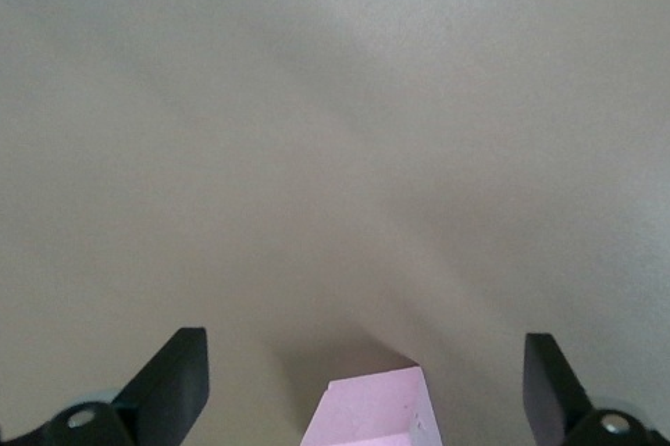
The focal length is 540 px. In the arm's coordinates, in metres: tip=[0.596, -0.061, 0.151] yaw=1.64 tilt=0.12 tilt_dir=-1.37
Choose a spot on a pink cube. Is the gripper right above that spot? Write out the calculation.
Pink cube: pixel (367, 430)
Spot straight below the gripper: (416, 234)
Error right in the picture ≈ -0.022 m
Error up in the picture ≈ -0.092 m
Picture right, in the arm's axes = (cos(yaw), sin(yaw)) = (cos(1.64), sin(1.64)) = (-0.069, 0.998)
Picture up, in the arm's axes = (-sin(yaw), cos(yaw)) = (-0.998, -0.069)
Move = error right × picture right + error up × picture up = -0.022 × (-0.069, 0.998) + (-0.092) × (-0.998, -0.069) = (0.093, -0.016) m
New position = tip + move = (0.596, -0.061) + (0.093, -0.016) = (0.689, -0.077) m
Distance to move = √(0.093² + (-0.016)²) = 0.094 m
Lined up (within 0.02 m)? 0.094 ≥ 0.02, so no
